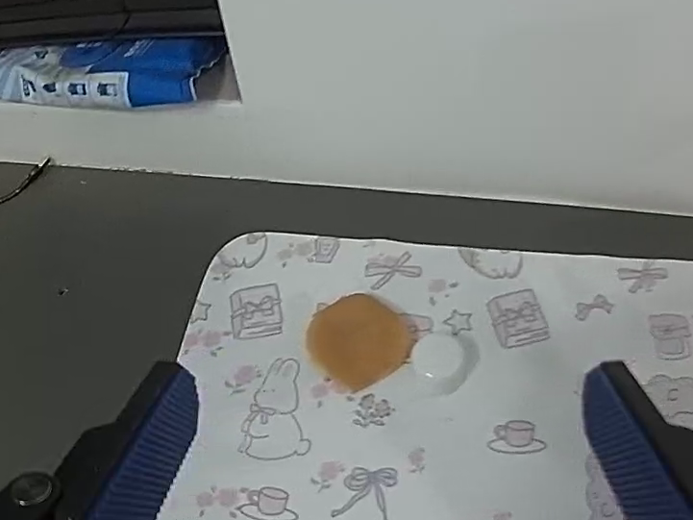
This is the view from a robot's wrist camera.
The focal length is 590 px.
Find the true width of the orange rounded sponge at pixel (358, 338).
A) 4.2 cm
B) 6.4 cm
B
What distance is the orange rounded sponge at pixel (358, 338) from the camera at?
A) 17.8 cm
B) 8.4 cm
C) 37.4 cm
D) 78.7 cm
C
